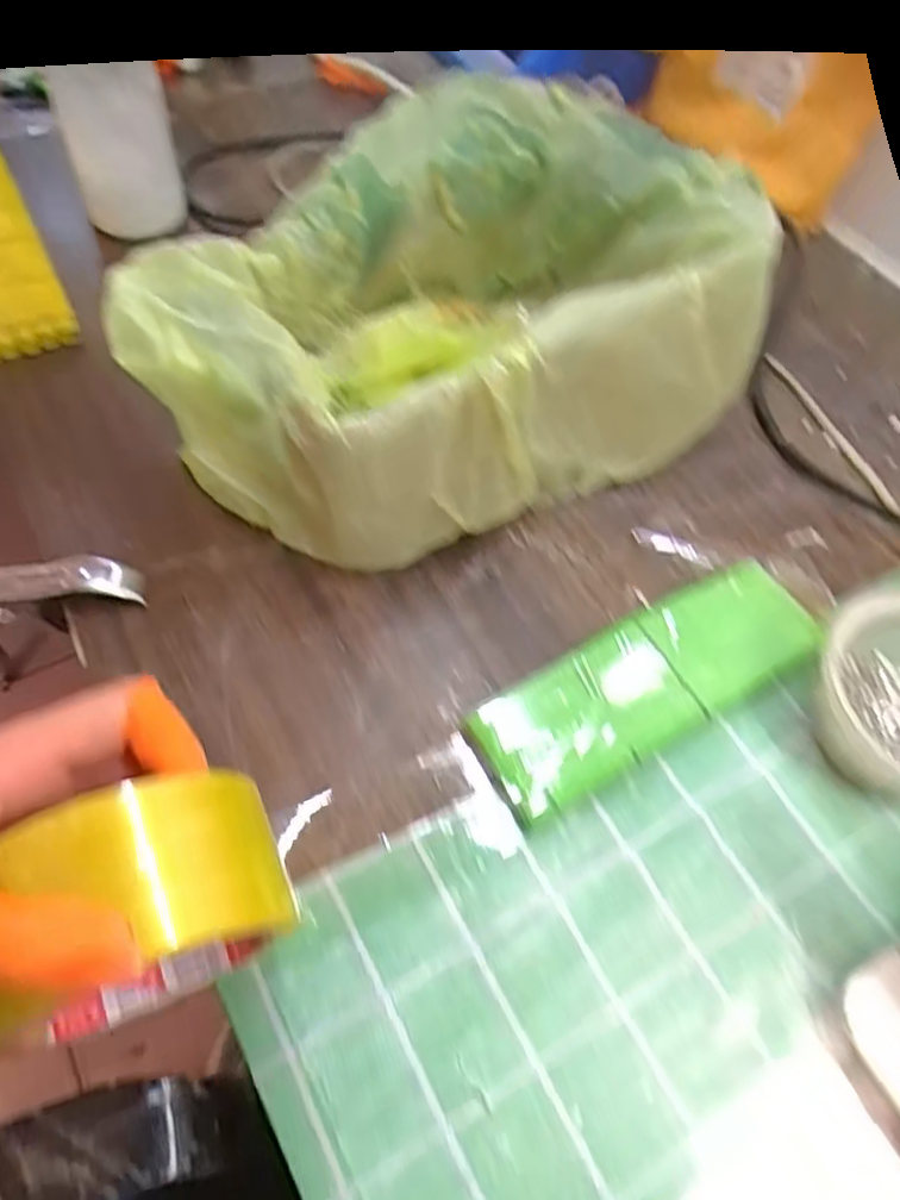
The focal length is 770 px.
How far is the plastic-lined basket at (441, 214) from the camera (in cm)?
41.8
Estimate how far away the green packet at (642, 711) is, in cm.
37.0
